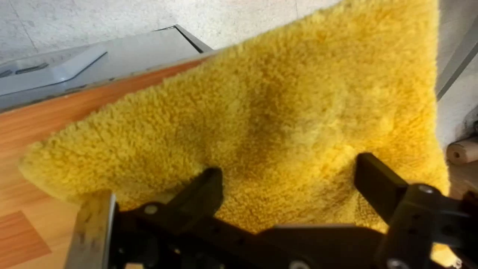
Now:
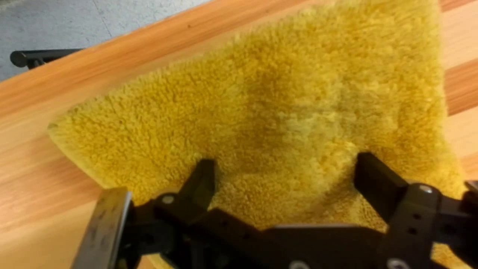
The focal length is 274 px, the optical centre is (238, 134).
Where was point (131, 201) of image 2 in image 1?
on the gripper
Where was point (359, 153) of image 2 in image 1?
moved
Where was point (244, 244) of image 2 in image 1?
on the gripper
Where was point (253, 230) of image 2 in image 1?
on the gripper
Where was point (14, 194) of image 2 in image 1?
out of view
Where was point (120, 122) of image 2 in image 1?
moved
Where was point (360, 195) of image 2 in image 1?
moved
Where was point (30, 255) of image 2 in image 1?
out of view
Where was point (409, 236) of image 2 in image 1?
on the gripper
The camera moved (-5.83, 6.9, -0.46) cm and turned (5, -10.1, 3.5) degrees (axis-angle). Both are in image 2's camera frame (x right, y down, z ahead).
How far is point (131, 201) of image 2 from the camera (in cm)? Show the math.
Match in image 1: it moves with the camera, so can't triangulate
Depth: about 10.3 cm
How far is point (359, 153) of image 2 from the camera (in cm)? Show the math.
Match in image 1: it moved, so can't triangulate
Depth: about 14.9 cm
